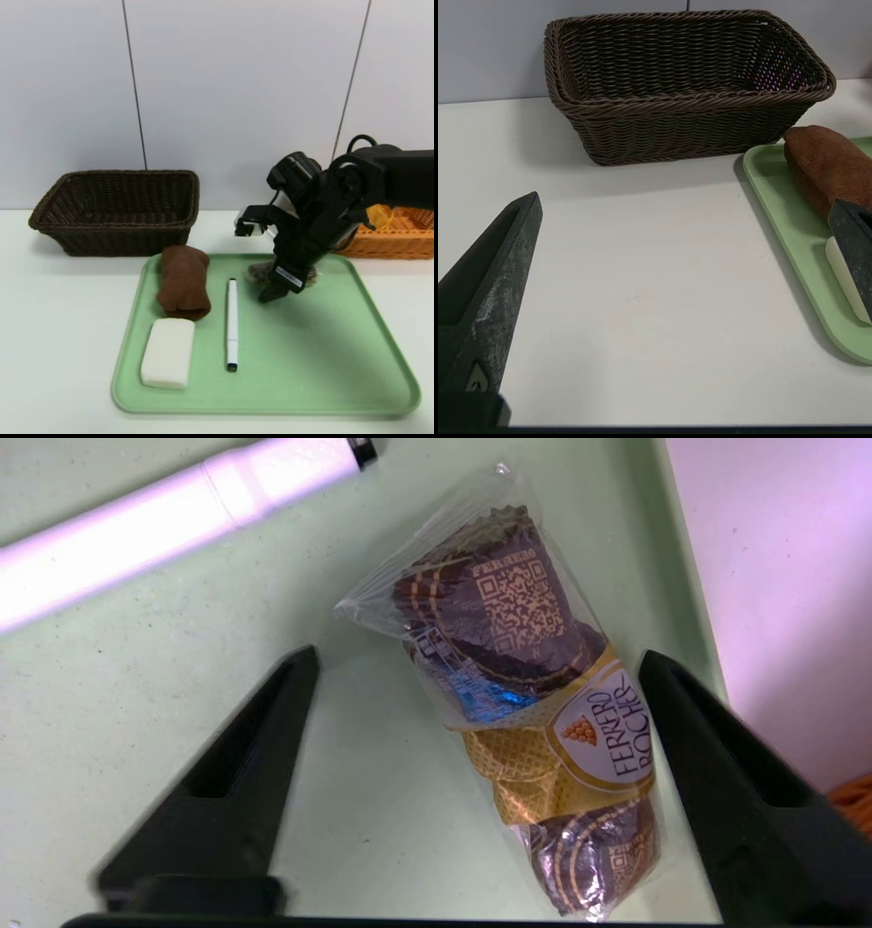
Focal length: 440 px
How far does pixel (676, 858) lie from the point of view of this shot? 16.4 cm
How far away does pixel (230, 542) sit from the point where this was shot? 11.4 cm
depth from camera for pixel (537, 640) 10.0 cm
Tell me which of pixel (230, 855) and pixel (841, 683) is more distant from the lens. pixel (841, 683)
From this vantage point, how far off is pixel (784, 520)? 13.1 cm
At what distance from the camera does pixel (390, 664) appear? 12.9 cm
